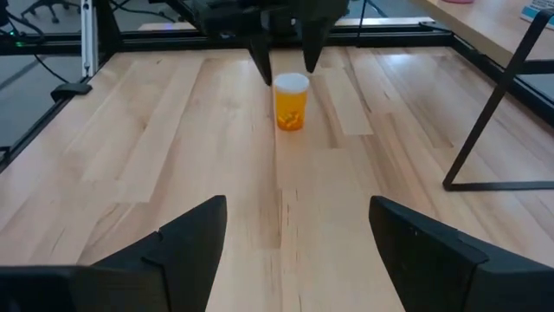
tcp to the white-capped orange medicine bottle at [291, 102] along the approach axis, how far
Answer:
0.261 m
